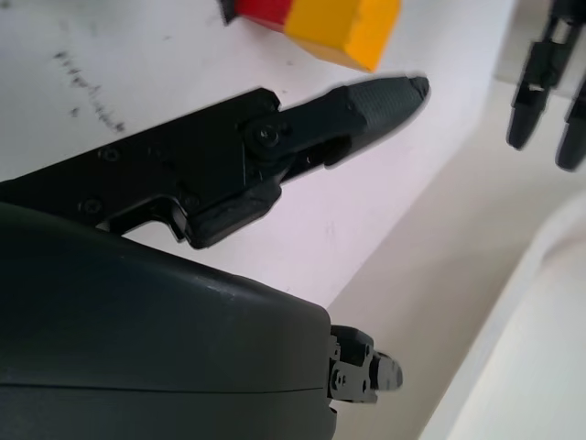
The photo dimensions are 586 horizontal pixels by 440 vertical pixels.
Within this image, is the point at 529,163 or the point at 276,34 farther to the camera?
the point at 529,163

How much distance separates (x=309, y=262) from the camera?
1.853ft

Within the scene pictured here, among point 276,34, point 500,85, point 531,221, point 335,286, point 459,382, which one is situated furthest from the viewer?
point 500,85

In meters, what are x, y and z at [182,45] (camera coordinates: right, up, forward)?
(-0.078, 0.116, 0.236)

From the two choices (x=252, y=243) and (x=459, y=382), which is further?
(x=459, y=382)

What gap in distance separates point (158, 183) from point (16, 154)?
0.565 ft

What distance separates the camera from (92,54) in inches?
7.81

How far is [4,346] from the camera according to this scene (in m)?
0.045

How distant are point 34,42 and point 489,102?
1126 mm

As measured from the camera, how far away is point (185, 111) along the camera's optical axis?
0.262m

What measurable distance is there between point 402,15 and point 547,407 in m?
0.741

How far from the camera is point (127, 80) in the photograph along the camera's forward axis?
0.220 metres

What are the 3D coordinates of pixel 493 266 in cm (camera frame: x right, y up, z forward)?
(43.2, -10.1, 79.9)

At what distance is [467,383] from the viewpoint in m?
0.600

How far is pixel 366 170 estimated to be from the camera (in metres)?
0.562

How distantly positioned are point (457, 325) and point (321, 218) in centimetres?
41.9

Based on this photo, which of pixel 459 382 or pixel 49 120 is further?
pixel 459 382

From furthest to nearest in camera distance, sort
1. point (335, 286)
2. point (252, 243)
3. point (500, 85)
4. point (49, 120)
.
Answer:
point (500, 85)
point (335, 286)
point (252, 243)
point (49, 120)

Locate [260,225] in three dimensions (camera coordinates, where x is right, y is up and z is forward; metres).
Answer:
(-0.046, -0.006, 0.411)

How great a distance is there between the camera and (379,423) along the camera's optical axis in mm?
653

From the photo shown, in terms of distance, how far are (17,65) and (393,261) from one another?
74.1cm

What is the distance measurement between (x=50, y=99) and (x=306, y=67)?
0.715 ft

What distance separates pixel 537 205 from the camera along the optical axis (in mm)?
878
